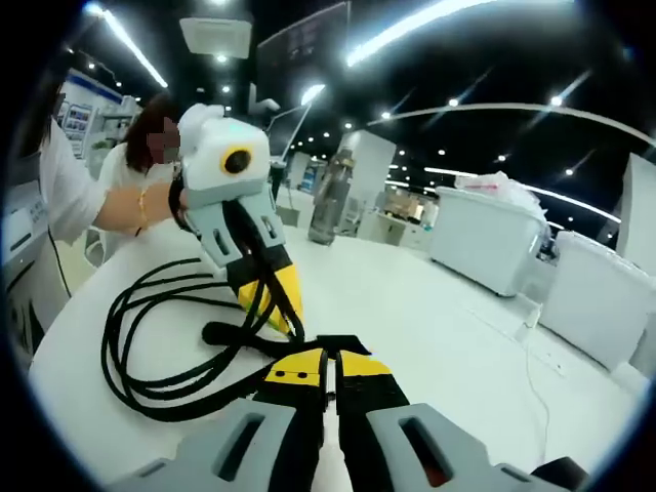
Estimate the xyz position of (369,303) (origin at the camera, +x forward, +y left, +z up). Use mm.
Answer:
(295, -44, -81)

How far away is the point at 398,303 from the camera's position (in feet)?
1.047

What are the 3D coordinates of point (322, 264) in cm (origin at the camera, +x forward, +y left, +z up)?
(39.8, 2.9, -3.4)

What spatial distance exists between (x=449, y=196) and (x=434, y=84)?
2.919 metres

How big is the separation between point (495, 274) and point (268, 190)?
0.659 metres

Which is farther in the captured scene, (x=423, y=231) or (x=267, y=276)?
(x=423, y=231)

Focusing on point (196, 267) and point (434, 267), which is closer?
point (196, 267)

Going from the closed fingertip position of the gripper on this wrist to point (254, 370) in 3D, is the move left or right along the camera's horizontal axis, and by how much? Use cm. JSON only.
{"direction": "left", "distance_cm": 7.2}

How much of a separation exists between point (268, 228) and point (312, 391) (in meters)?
0.150

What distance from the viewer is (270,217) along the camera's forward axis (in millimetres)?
193

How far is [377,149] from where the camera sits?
503.3 centimetres

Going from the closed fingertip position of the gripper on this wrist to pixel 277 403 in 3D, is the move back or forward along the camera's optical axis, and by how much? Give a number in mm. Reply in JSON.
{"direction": "back", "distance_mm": 72}

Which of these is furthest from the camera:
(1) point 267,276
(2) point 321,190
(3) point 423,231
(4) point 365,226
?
(4) point 365,226

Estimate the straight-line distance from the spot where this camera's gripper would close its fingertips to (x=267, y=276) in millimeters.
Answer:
86

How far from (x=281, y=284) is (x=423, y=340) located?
0.595 feet

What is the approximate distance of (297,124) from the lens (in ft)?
2.224

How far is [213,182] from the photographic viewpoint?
0.148 m

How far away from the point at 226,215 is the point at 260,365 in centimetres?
13.0

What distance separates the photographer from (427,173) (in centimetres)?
520.1

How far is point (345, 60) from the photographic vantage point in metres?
0.533

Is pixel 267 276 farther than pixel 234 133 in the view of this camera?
Yes

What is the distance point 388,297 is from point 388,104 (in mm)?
4217

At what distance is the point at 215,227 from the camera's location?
161 millimetres

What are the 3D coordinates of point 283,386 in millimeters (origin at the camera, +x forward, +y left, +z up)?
(66, 20, -52)

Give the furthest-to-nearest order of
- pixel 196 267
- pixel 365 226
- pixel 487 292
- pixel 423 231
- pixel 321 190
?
pixel 365 226
pixel 423 231
pixel 487 292
pixel 321 190
pixel 196 267

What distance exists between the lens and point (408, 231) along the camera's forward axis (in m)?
3.195

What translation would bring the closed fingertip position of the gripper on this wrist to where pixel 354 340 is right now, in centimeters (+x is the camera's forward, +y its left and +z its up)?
(7.0, -0.4, -3.7)
